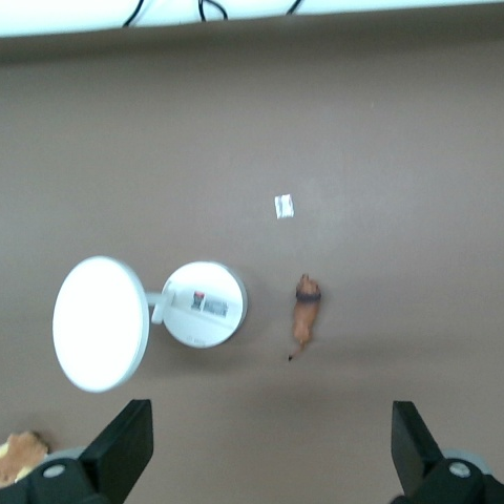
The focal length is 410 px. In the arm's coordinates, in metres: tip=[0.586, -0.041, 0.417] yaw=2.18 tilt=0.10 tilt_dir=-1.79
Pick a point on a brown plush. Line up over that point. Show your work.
Brown plush: at (309, 294)
Where the gripper would land: (311, 296)
Error right in the image ≈ -0.003 m
Error up in the image ≈ 0.003 m
Image right, in the arm's axes = (cos(yaw), sin(yaw)) = (cos(2.18), sin(2.18)) = (-0.572, 0.820)
Image up, in the arm's axes = (-sin(yaw), cos(yaw)) = (-0.820, -0.572)
Move = error right × image right + error up × image up = -0.003 × (-0.572, 0.820) + 0.003 × (-0.820, -0.572) = (-0.001, -0.004) m
Target = tip + move = (0.586, -0.041) + (-0.001, -0.004) = (0.585, -0.045) m
Length of the move = √((-0.001)² + (-0.004)²) = 0.004 m
Already lined up (within 0.02 m)? 0.004 < 0.02, so yes
